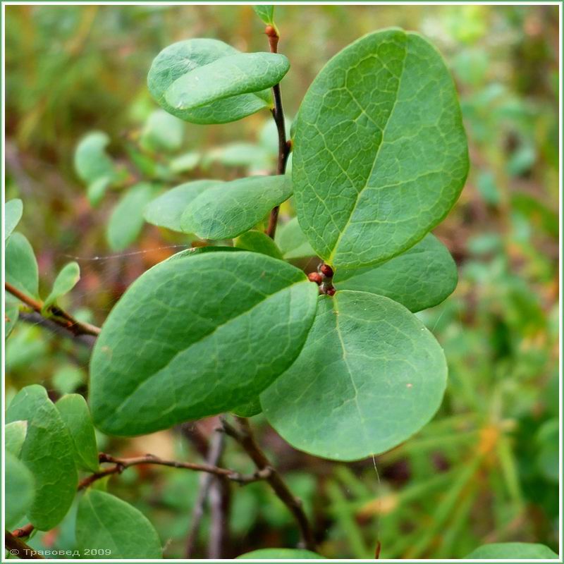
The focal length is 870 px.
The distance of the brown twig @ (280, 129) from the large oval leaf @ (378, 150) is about 1.3 cm.
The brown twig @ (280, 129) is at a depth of 9.1 cm.
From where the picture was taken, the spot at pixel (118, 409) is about 7.6 cm away.
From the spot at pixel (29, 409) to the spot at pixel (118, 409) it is 1.7 cm.
